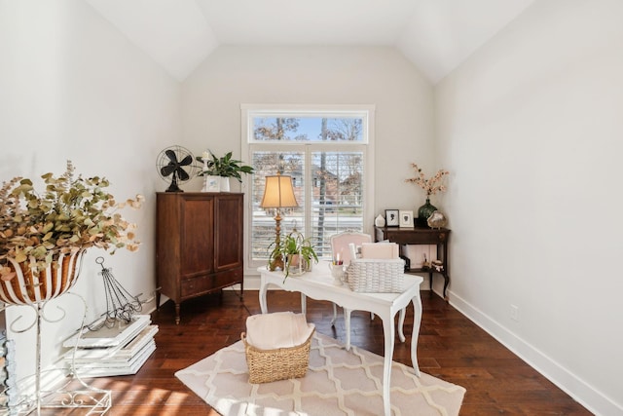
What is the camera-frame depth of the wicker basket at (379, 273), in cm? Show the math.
Edges: (347, 275), (404, 275)
Actual span parallel to the image plane ≈ 34.9 cm
Span in pixels = 404 − 347 = 57 px
Focal length ≈ 280 px
Depth = focal length × actual span ÷ span in pixels = 280 × 34.9 ÷ 57 = 171.4 cm
